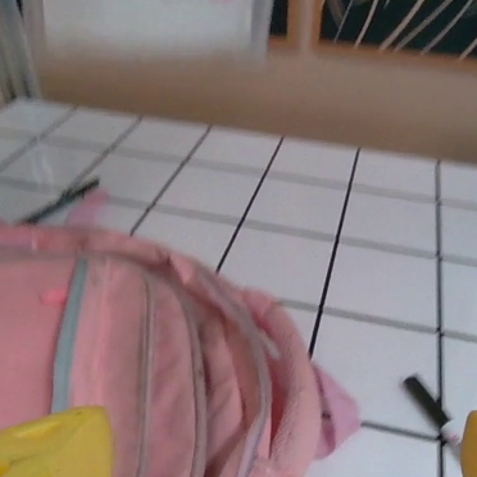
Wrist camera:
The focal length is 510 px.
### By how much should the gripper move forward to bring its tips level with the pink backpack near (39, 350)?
Around 17.4 centimeters to go.

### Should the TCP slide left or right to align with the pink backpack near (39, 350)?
Left.

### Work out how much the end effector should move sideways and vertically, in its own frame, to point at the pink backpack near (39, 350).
It's 14.6 centimeters to the left and 11.5 centimeters down.

